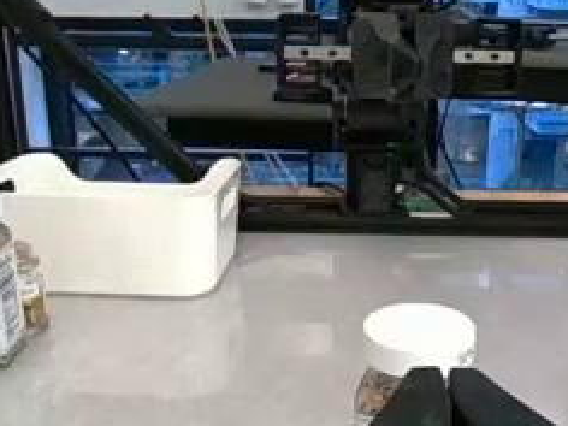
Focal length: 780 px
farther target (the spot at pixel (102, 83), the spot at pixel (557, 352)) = The spot at pixel (102, 83).
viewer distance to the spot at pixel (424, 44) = 22.4 in.
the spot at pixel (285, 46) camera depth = 23.8 in.
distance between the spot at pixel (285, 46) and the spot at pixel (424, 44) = 4.2 in.
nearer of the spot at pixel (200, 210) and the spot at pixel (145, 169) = The spot at pixel (200, 210).
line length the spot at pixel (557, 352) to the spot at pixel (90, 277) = 13.9 in.
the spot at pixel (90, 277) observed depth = 24.4 in.
